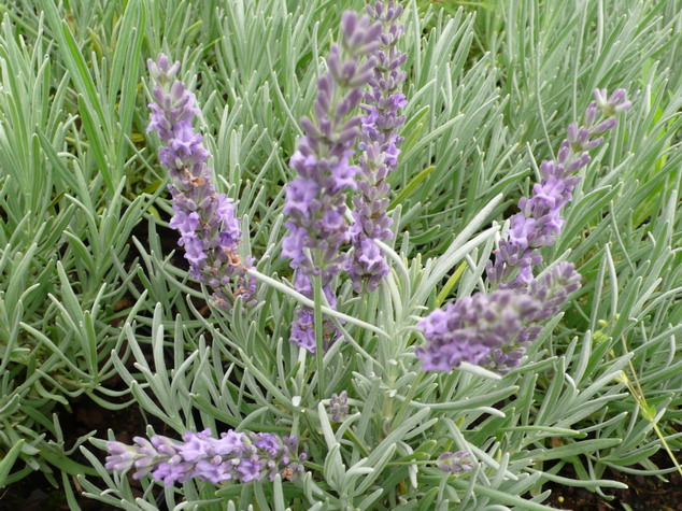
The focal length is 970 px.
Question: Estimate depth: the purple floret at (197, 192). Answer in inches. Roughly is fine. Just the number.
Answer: 10

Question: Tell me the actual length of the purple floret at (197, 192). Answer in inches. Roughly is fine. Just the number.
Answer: 3

